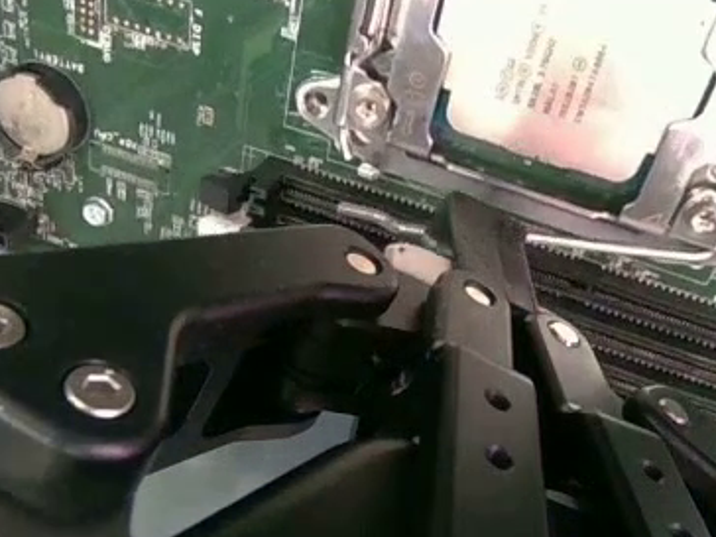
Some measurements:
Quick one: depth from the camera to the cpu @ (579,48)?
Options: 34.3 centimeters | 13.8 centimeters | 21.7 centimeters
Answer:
13.8 centimeters
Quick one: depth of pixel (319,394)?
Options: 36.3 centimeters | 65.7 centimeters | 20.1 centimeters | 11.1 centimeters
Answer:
11.1 centimeters
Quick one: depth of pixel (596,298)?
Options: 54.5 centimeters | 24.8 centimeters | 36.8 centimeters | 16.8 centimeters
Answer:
16.8 centimeters
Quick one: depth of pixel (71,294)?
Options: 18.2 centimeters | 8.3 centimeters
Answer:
8.3 centimeters
